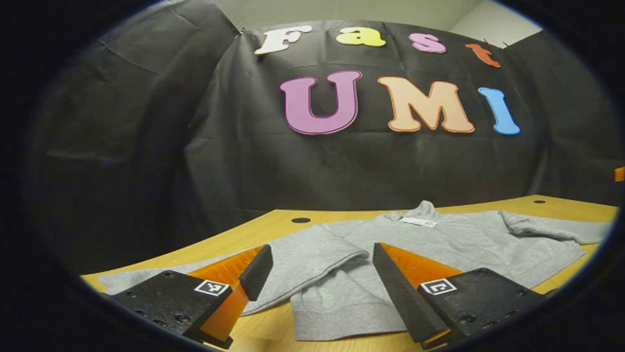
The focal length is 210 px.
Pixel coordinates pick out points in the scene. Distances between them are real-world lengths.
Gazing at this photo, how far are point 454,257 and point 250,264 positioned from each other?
0.262 metres

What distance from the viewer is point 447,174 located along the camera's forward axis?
58.0 centimetres

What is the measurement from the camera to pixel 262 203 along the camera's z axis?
0.712 m

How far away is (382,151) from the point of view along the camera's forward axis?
60.8 centimetres

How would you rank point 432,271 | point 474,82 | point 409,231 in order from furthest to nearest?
point 474,82 → point 409,231 → point 432,271

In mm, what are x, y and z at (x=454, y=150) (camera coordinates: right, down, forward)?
(492, -97, 571)

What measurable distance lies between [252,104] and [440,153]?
27.58 inches

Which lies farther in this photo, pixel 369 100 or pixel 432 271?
pixel 369 100

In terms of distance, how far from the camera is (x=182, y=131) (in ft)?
2.086

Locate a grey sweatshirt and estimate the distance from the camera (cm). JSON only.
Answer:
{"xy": [445, 243], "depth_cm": 26.4}

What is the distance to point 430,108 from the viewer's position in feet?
1.879

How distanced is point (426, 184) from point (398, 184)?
0.101m

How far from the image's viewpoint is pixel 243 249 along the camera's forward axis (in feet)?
1.032

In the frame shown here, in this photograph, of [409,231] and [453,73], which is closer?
[409,231]

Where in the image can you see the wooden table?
(274, 330)

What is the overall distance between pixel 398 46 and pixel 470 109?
405 mm

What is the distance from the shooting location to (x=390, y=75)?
0.605m

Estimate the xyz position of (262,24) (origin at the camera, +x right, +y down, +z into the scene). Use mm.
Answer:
(-267, -854, 708)

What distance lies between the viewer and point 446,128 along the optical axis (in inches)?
22.20
